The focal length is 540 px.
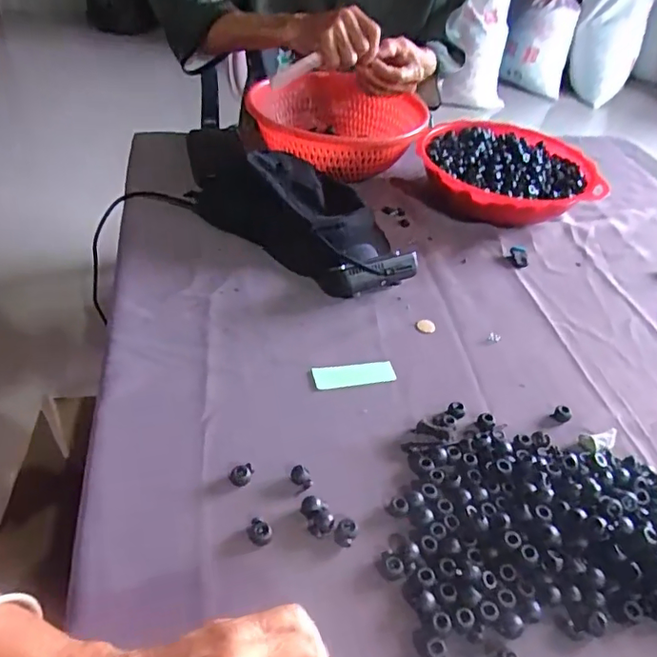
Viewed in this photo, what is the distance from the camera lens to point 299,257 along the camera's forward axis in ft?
2.024

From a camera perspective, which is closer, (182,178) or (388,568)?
(388,568)

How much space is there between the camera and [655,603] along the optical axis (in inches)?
14.50

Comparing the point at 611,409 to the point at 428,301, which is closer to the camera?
the point at 611,409

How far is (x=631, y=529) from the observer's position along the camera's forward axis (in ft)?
1.273

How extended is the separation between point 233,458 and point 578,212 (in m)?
0.610

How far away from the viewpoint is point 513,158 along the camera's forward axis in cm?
73.3

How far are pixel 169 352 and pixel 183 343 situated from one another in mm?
17

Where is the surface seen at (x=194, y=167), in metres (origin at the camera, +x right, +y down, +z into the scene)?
(-0.188, -0.227, 0.755)

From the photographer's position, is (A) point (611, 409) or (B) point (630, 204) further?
(B) point (630, 204)

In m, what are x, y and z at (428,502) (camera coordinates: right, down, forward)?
(0.076, 0.133, 0.413)

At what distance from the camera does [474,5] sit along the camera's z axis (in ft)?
6.266

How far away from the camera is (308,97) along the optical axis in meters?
0.863

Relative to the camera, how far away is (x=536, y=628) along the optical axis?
0.355m

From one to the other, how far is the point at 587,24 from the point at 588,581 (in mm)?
2517

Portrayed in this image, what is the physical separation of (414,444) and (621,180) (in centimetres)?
64.4

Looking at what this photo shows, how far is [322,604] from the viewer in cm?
36.0

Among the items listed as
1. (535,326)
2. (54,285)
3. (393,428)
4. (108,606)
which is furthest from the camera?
(54,285)

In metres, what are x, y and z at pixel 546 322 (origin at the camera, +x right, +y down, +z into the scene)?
(0.240, -0.007, 0.593)

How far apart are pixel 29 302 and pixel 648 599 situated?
1458mm

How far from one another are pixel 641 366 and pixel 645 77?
95.84 inches

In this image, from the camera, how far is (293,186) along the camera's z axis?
0.669 meters

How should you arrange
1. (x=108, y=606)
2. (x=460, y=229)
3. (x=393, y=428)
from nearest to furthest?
(x=108, y=606) < (x=393, y=428) < (x=460, y=229)
